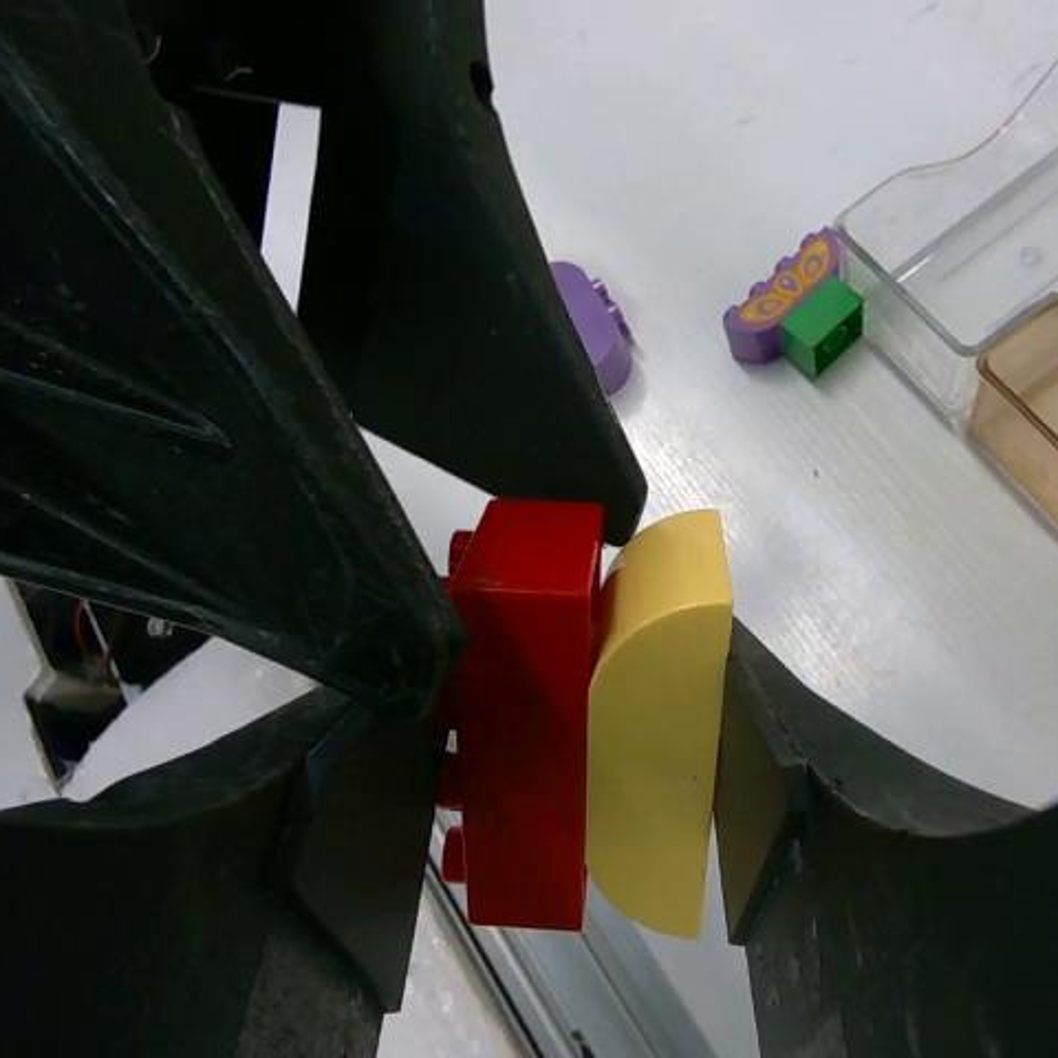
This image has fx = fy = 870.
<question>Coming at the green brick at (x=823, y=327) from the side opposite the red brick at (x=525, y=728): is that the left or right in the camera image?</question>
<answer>right</answer>
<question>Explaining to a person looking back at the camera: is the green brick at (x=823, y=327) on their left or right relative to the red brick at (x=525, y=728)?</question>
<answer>left</answer>
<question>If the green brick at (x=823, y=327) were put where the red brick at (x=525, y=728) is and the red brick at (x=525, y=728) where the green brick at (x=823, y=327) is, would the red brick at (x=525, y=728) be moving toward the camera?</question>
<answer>no</answer>
